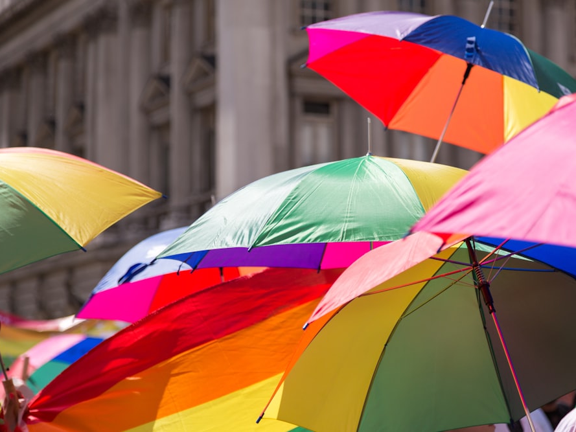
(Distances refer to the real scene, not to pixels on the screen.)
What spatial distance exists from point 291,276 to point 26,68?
111ft

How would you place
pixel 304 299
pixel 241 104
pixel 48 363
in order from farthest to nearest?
pixel 241 104, pixel 48 363, pixel 304 299

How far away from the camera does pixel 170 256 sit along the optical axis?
5.87 meters

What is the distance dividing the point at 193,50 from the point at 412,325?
77.2 feet

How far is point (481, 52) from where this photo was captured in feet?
23.2

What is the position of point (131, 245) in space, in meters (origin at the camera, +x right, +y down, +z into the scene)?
(-4.06, 0.77, 29.26)

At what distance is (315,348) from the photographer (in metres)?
5.12

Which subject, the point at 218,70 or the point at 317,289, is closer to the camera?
the point at 317,289

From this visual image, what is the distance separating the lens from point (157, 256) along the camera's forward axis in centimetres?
547

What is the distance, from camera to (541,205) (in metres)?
3.12

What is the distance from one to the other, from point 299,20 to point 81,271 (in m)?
10.7

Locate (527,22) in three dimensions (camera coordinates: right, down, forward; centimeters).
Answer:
(574, -465, 2702)

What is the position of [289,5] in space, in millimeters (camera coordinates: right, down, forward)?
(29, -4686, 25095)

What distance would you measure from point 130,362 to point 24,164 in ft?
3.75

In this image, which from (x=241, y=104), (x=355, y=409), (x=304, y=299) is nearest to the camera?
(x=355, y=409)

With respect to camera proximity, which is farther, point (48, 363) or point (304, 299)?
point (48, 363)

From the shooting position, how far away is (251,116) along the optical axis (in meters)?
24.0

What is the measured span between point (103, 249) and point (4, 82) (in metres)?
11.8

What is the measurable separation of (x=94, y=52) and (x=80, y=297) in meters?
7.02

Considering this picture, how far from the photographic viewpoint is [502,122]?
7.54 meters

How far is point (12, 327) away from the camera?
9.82 metres

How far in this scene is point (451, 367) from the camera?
199 inches
